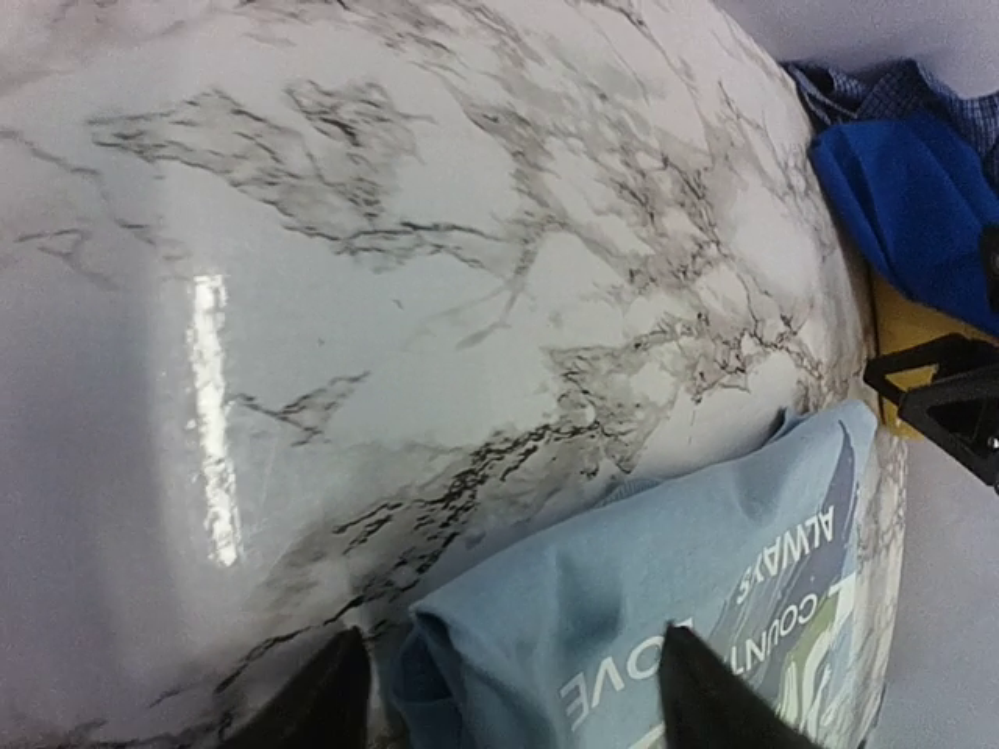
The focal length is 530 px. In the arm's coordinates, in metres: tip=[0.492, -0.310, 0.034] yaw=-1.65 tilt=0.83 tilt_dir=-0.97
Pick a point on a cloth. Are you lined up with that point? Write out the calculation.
Cloth: at (533, 651)
Where the gripper would land if it went straight down: (514, 658)
Gap right in the picture ~ -0.001 m
Gap up in the picture ~ 0.005 m
Picture right, in the arm's axes = (cos(yaw), sin(yaw)) = (cos(-1.65), sin(-1.65)) = (-0.079, -0.997)
Picture up, in the arm's axes = (-sin(yaw), cos(yaw)) = (0.997, -0.079)
Move = gap right * picture right + gap up * picture up = -0.001 * (-0.079, -0.997) + 0.005 * (0.997, -0.079) = (0.005, 0.001) m
Goal = tip + move = (0.492, -0.310) + (0.005, 0.001) = (0.497, -0.309) m
Distance to move = sqrt(0.005**2 + 0.001**2) = 0.005 m
Lined up (within 0.02 m)? 0.005 < 0.02, so yes
